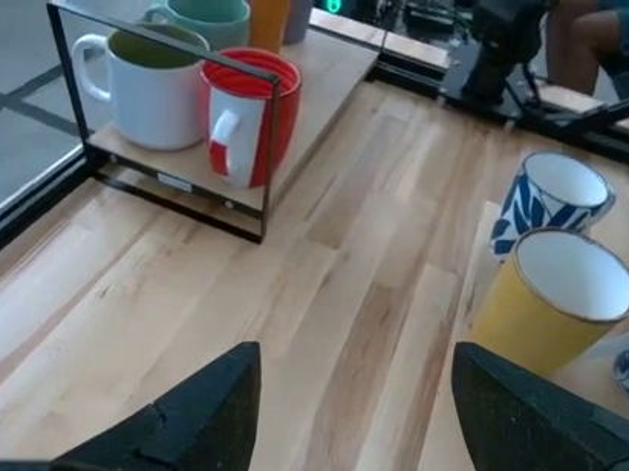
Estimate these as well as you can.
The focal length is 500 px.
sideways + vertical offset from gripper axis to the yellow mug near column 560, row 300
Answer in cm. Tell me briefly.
Move 18 cm to the right and 9 cm down.
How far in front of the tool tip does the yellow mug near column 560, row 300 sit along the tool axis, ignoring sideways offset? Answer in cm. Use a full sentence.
Projected onto the approach axis, the distance from the fingertips to the yellow mug near column 560, row 300 comes to 26 cm.
